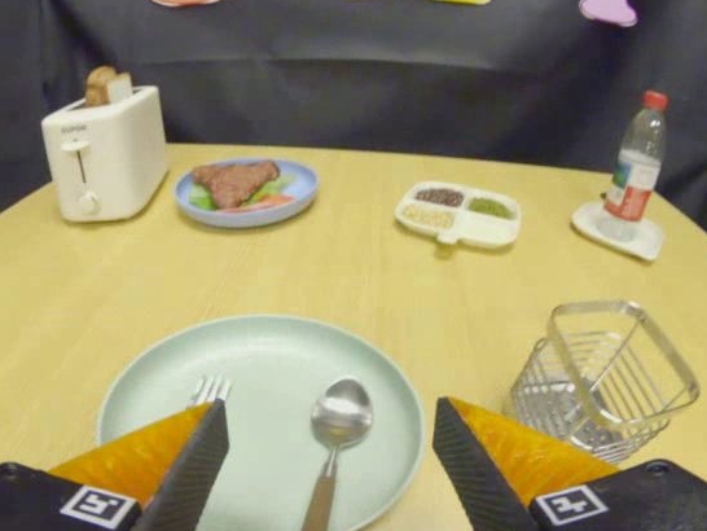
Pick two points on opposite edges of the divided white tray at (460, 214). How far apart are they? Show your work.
Physical size ≈ 16.0 cm
Edge pixels: (397, 204), (520, 226)
Size in pixels = √((520 - 397)² + (226 - 204)²) = 125 px
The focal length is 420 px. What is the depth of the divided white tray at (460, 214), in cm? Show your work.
Distance from the camera = focal length · physical size / size in pixels = 420 · 16.0 / 125 = 53.8 cm
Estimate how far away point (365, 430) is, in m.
0.228
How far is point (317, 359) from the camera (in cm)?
28.2
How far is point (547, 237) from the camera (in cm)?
48.3
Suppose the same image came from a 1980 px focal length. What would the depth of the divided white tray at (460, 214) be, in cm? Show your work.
Distance from the camera = focal length · physical size / size in pixels = 1980 · 16.0 / 125 = 253.4 cm
